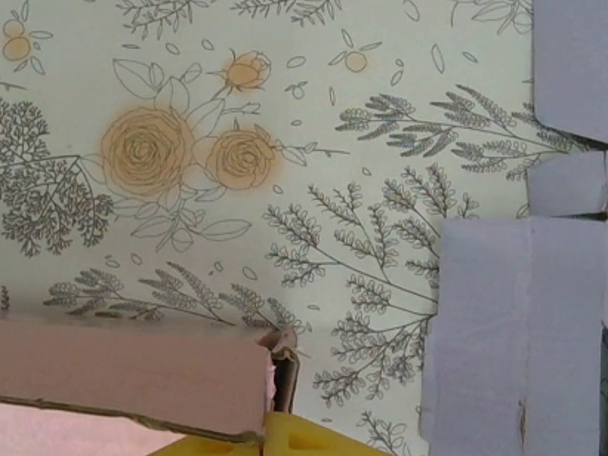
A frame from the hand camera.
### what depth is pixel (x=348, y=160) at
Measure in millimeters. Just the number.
245

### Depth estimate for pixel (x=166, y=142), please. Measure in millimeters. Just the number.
245

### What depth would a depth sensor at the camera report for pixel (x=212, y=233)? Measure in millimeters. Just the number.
239

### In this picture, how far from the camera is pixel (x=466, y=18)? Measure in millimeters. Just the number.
256

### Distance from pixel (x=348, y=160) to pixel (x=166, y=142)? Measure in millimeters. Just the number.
78

